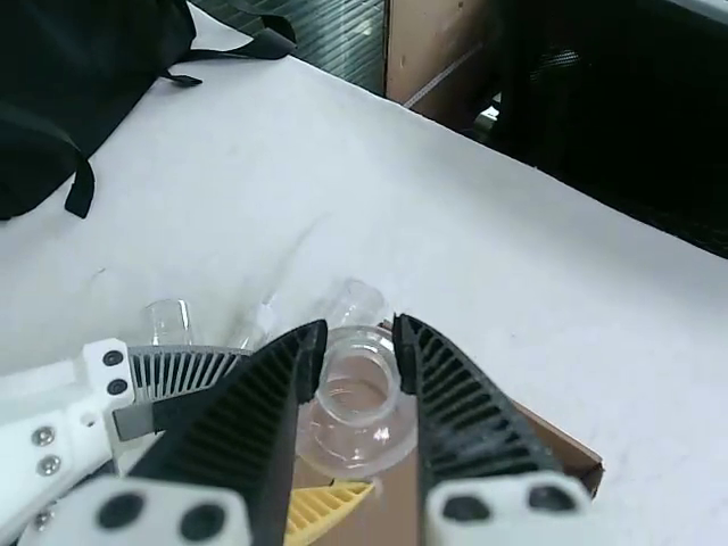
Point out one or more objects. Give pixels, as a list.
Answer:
- bottle (355, 400)

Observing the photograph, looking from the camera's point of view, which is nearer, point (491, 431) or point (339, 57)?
point (491, 431)

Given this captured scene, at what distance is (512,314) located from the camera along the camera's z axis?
1.378 feet

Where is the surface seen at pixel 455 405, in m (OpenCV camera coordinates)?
(0.016, 0.026, 0.101)

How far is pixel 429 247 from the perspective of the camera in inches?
18.19

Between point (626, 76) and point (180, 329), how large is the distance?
46.9 centimetres

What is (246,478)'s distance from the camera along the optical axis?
8.4cm

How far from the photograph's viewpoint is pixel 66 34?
47.5 centimetres

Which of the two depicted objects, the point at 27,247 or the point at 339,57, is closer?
the point at 27,247

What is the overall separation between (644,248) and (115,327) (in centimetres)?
45.7

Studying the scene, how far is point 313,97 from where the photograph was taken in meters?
0.598

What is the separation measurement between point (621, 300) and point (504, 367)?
12.8cm

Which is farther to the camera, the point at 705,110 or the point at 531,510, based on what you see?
the point at 705,110

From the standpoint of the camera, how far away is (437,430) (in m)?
0.095

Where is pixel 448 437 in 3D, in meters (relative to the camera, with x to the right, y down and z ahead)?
(0.013, 0.030, 0.093)

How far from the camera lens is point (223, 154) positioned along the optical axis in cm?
52.7

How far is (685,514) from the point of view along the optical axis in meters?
0.329
